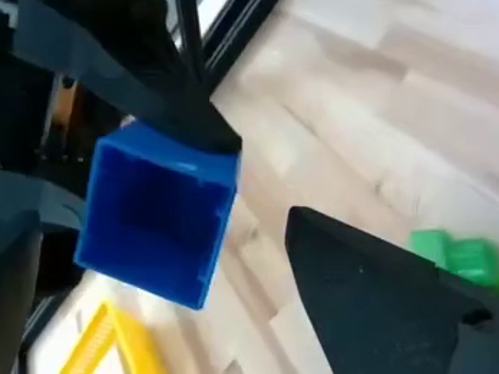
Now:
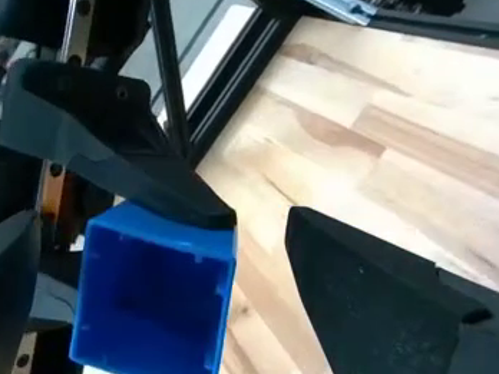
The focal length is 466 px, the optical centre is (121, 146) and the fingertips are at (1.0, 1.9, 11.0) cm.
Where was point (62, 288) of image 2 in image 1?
[69, 196]
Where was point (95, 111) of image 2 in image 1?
[110, 26]
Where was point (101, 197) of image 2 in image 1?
[111, 110]
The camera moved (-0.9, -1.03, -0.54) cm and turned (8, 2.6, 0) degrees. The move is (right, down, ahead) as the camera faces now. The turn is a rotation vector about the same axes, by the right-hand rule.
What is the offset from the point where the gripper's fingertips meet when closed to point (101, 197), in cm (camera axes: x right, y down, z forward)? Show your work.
Match in image 1: (111, 110)
Lens distortion: small
Without the rotation = (111, 110) rotated by (-8, -2.6, 0) degrees = (90, 175)
Shift in y = 175 − 197 = -22 px
Pixels from centre = 175 − 146 = 29 px
Depth = (focal length × move down − pixels from centre × move ahead) / shift = (466 × (-1.03) − 29 × (-0.54)) / (-22) = (-479.98 − (-15.66)) / (-22) = -464.32 / (-22) = 21.1 cm
Right of the camera = (x − centre x) × depth / focal length = (101 − 121) × 21.1 / 466 = -0.9 cm
Down from the camera = (y − centre y) × depth / focal length = (197 − 146) × 21.1 / 466 = 2.3 cm
From the fingertips = (right, down, depth) − fingertips = (-0.9, 2.3, 21.1) − (1.0, 1.9, 11.0) = (-1.9, 0.4, 10.1) cm
Between the fingers? no
